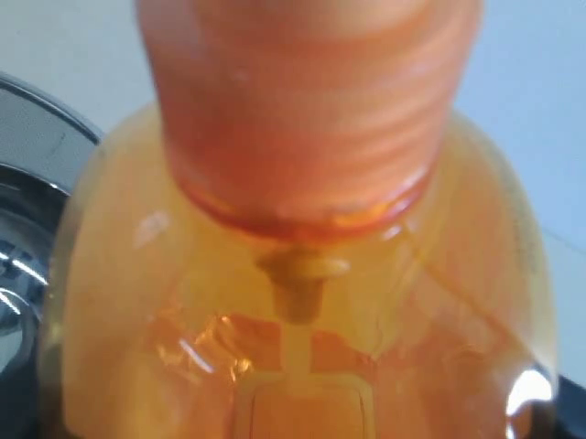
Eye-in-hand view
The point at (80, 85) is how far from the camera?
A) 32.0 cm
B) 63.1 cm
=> A
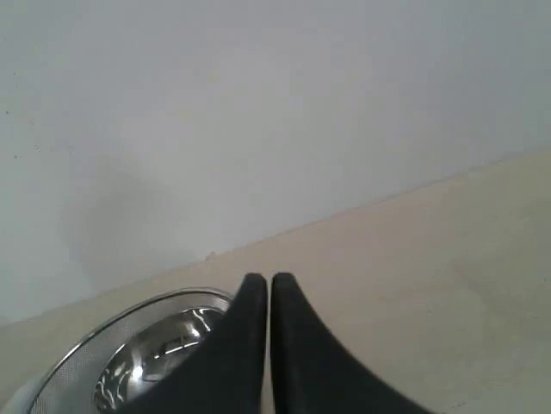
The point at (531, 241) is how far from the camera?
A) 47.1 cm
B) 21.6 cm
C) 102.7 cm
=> A
